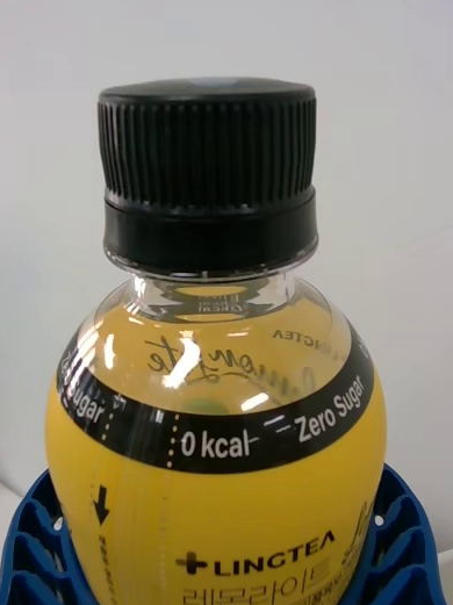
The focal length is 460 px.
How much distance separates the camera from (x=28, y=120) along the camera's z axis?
50.5 centimetres

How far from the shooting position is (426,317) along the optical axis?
0.997 ft

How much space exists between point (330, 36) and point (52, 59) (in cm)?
30.4

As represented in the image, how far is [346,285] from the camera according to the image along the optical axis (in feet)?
1.10

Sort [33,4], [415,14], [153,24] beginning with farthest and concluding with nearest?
[33,4] > [153,24] > [415,14]

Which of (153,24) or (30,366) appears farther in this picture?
(30,366)

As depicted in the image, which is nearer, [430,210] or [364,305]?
[430,210]

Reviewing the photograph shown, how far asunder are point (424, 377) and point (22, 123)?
493mm

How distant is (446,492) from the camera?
0.32 meters

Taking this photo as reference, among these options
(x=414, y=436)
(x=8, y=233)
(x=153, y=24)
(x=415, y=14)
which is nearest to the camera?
(x=415, y=14)

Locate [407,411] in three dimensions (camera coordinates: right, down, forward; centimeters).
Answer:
(12.8, 7.7, 32.6)

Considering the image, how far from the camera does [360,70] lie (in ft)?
0.99

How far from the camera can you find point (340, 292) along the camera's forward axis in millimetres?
339

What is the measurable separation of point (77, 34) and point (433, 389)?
45.0cm

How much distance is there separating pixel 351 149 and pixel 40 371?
1.634 ft

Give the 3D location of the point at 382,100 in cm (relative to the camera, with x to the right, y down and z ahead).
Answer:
(10.3, -13.3, 29.7)

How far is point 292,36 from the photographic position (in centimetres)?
32.3

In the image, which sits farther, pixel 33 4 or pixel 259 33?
pixel 33 4

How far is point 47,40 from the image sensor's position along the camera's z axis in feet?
1.51

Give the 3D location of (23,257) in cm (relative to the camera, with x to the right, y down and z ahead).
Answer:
(-26.1, -5.8, 57.9)

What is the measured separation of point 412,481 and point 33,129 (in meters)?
0.51

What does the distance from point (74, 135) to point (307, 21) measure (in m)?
0.27

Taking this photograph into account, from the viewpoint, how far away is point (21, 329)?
0.62m
